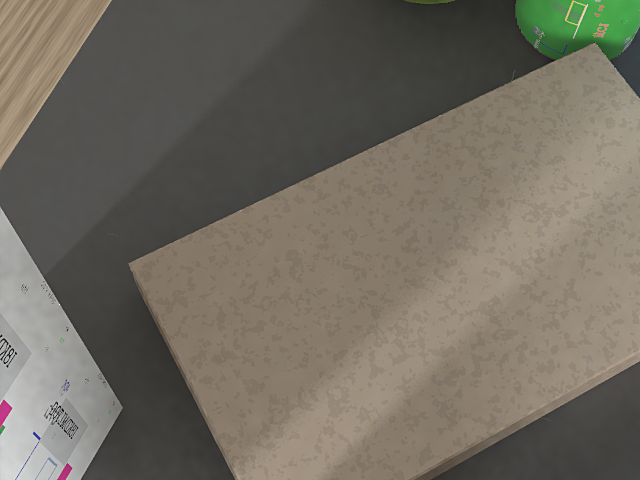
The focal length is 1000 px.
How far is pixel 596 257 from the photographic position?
1.187ft

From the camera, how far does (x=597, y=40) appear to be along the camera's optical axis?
1.334 feet

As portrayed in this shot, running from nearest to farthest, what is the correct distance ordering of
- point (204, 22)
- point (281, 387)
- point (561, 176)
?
point (281, 387) < point (561, 176) < point (204, 22)

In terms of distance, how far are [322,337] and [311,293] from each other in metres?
0.02

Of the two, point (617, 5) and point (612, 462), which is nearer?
point (612, 462)

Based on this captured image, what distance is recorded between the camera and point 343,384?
34.0 centimetres

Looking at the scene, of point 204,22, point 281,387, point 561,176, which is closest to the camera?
point 281,387

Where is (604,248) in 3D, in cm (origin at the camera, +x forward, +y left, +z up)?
(36.3, -10.4, -0.3)

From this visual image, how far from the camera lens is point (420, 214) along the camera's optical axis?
0.37m

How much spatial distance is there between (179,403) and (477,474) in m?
0.11

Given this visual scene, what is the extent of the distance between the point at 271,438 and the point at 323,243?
7.3 centimetres

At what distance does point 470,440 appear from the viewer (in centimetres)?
33.3

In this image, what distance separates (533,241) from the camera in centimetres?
36.4

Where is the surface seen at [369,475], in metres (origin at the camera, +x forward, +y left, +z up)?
(0.328, -0.016, -0.077)

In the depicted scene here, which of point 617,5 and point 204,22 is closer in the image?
point 617,5

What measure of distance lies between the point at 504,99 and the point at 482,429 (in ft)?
0.43

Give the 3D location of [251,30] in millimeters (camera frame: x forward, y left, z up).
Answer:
(432, 30, 91)

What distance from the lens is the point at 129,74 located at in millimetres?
421

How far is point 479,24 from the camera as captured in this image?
0.44 metres

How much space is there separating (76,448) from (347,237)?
119mm

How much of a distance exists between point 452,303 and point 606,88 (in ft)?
0.37

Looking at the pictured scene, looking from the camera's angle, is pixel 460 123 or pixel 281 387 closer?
pixel 281 387

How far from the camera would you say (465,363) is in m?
0.34
